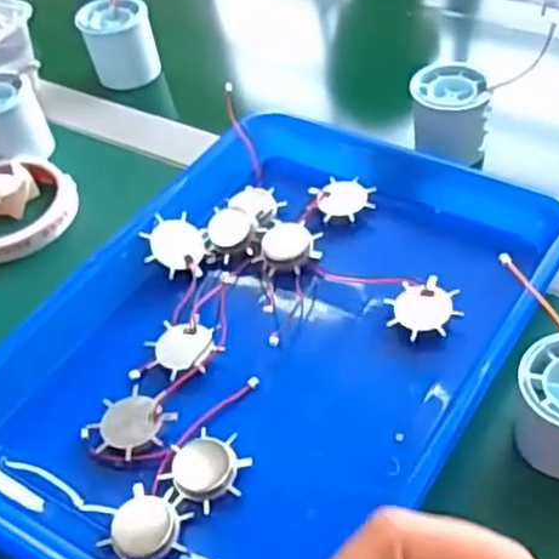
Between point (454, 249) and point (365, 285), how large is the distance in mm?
62

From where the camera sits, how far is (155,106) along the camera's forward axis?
692 mm

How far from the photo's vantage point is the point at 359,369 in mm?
419

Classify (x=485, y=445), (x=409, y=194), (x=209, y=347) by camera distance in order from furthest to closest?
1. (x=409, y=194)
2. (x=209, y=347)
3. (x=485, y=445)

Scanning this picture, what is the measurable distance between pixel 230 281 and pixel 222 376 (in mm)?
70

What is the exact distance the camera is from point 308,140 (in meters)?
0.537

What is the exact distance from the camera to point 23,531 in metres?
0.370

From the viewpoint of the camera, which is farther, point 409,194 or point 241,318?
point 409,194

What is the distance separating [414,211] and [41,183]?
0.268m

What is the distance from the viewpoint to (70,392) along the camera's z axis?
446 millimetres

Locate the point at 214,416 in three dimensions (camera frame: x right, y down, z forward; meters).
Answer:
(-0.034, 0.075, 0.406)

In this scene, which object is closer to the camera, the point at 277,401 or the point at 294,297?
the point at 277,401

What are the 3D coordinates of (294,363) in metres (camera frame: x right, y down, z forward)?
(0.009, 0.049, 0.428)

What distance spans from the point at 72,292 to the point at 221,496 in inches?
6.58

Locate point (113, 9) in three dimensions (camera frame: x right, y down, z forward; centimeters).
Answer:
(-12.9, -21.2, 65.0)

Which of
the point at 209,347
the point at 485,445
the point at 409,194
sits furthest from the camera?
the point at 409,194

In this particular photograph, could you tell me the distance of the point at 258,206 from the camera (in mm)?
503

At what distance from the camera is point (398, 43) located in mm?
1212

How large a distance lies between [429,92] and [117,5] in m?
0.280

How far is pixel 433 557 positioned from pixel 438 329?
25.1 cm

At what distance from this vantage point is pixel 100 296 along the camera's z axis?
1.552 ft

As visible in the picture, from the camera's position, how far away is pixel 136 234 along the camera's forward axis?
1.594 ft

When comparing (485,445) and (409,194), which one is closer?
(485,445)
